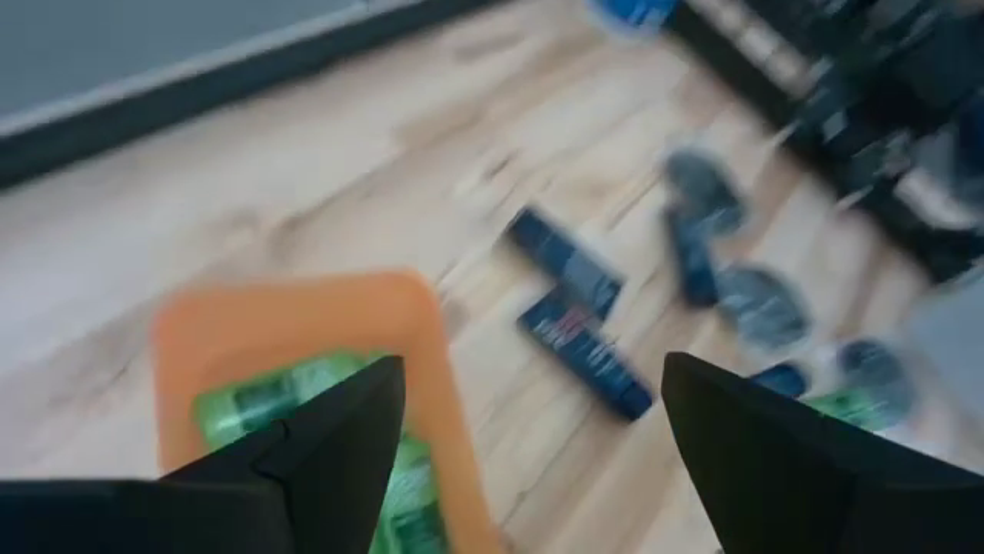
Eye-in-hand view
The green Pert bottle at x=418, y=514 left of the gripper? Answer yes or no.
yes
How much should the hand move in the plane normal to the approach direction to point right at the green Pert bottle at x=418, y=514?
1.9 in to the left / 5.4 in down.
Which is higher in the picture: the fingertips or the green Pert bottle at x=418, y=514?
The fingertips.
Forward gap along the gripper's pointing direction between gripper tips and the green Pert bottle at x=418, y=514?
Roughly 3.8 in.
